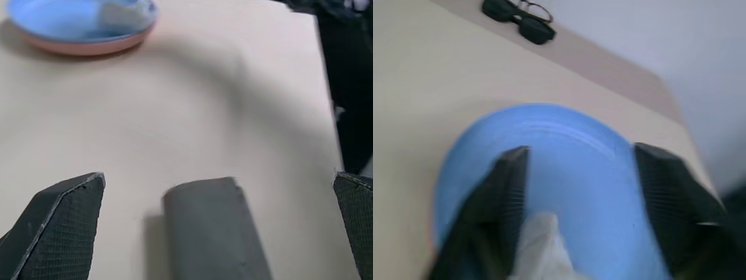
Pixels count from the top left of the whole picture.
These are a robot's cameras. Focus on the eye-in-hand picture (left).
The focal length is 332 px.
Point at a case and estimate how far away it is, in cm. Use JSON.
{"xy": [218, 271], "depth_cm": 19.2}
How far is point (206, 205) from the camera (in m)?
0.224
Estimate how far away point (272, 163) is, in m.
0.306
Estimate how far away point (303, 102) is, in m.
0.384
